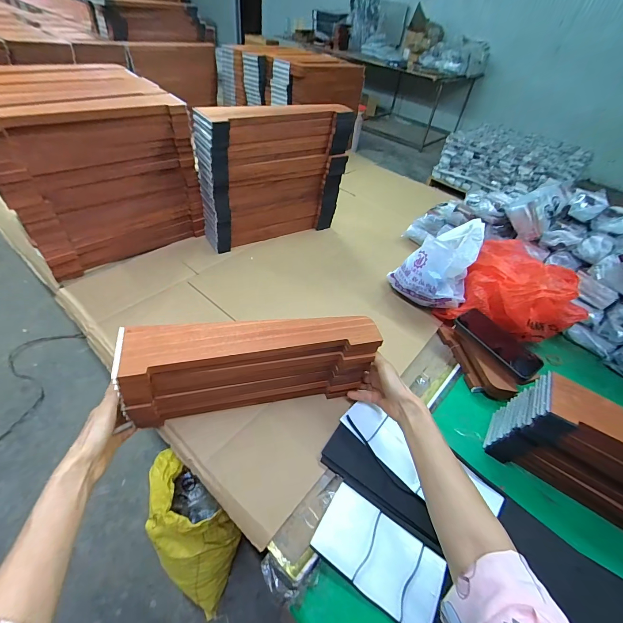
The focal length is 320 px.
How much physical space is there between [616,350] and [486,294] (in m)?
0.293

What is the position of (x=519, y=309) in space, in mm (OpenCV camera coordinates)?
(394, -5, 599)

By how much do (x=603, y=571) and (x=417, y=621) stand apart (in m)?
0.271

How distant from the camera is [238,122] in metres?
0.604

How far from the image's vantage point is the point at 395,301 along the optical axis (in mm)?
741

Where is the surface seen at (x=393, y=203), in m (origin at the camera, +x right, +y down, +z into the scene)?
(0.287, -0.381, 1.117)

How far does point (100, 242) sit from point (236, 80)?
0.971m

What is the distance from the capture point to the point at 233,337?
430mm

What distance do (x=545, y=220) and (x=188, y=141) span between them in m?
0.795

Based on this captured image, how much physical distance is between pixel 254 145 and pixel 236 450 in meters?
0.587

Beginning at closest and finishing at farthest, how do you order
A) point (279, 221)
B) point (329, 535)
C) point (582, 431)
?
point (582, 431) → point (329, 535) → point (279, 221)

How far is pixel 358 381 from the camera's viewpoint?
527 mm

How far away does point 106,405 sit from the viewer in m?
0.388

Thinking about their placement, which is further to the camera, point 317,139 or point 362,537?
point 317,139

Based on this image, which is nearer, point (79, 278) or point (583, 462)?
point (583, 462)

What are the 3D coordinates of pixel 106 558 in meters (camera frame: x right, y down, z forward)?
(-0.576, 0.694, 0.889)

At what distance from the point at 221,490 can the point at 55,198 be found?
60.0 cm

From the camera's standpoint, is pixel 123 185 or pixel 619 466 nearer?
pixel 619 466

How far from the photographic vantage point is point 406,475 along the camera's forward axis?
47.1cm

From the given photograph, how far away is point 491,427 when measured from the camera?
1.791 ft

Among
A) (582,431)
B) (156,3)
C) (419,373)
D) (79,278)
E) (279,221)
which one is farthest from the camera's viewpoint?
(156,3)

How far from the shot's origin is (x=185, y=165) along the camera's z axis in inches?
28.07

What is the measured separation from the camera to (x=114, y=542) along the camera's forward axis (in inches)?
36.13
